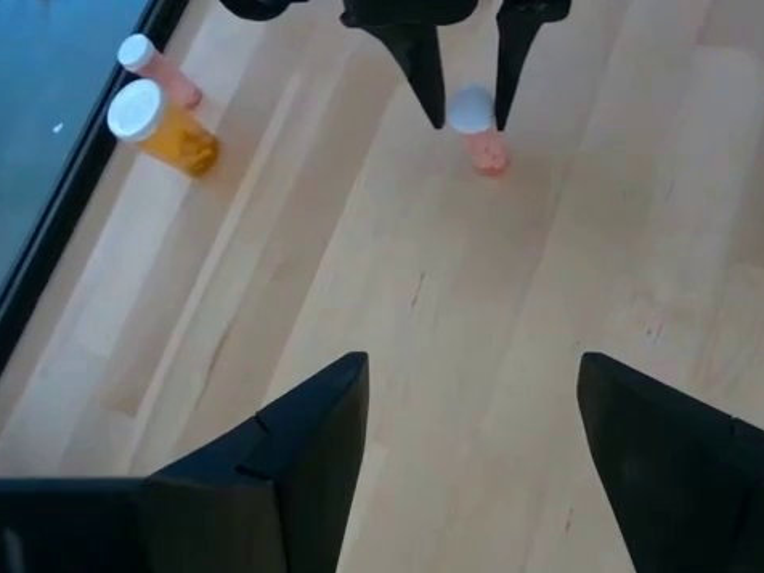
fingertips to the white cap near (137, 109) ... 35 centimetres
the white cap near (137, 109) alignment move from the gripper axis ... left 21 centimetres / up 5 centimetres
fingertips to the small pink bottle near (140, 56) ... 39 centimetres
